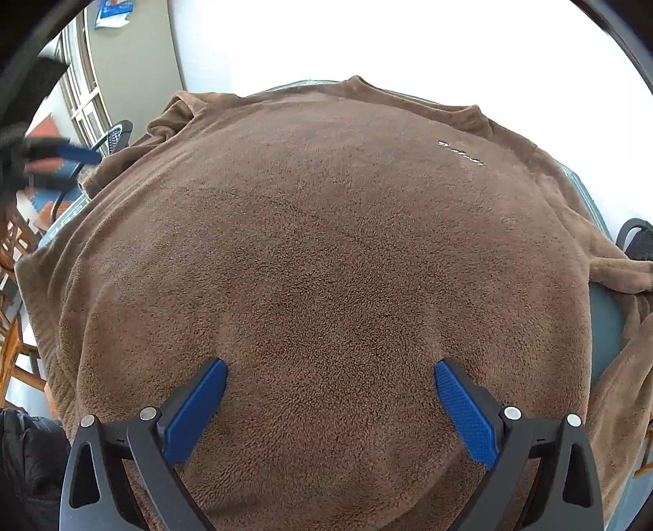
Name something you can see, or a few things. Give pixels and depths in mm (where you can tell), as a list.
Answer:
- fleece sweater (327,253): 132 mm
- worktop (604,322)

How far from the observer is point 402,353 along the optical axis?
4.01 inches

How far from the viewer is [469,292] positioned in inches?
4.61

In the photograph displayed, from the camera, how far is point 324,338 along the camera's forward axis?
106 millimetres

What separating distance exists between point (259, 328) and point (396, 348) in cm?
6.0

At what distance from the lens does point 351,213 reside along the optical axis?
15.0 centimetres

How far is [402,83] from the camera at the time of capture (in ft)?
1.553

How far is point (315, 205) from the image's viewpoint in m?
0.155

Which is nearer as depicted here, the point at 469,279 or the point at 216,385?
the point at 216,385

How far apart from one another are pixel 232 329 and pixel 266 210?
0.082 metres

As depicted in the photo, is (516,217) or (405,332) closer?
(405,332)

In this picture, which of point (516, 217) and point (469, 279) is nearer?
point (469, 279)

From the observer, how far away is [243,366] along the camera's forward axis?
9.8 cm

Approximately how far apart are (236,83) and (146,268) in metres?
1.013

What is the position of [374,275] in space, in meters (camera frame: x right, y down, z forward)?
(0.023, -0.005, 0.124)

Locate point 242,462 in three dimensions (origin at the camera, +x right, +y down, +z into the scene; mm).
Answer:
(-33, 68, 75)

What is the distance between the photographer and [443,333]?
10.6 cm

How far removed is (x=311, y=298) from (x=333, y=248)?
3.2cm
